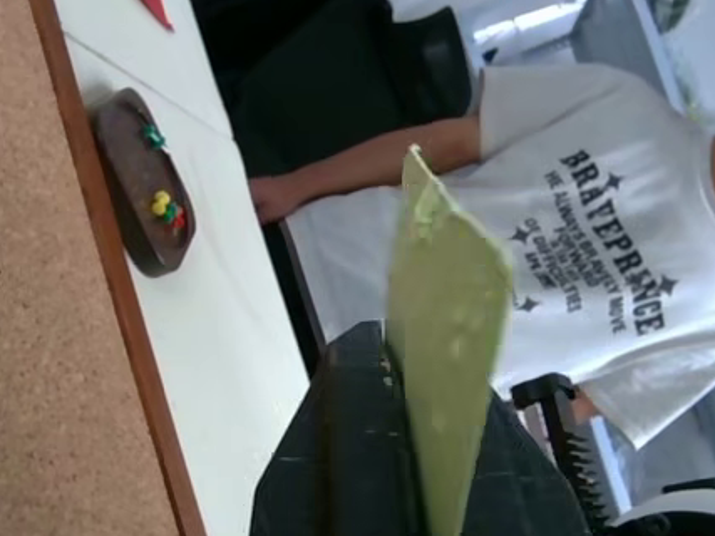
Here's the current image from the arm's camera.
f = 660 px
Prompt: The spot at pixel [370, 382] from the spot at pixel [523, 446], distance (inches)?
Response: Just about 0.7in.

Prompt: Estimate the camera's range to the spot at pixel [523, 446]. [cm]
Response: The camera is 6.9cm from the spot at pixel [523, 446].

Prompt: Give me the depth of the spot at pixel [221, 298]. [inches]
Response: Its depth is about 17.1in.

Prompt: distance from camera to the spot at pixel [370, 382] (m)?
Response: The spot at pixel [370, 382] sits about 0.075m away.

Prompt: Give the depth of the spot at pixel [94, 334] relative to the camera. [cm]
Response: Maybe 23.7cm.

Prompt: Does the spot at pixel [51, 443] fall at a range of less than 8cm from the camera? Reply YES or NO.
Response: NO

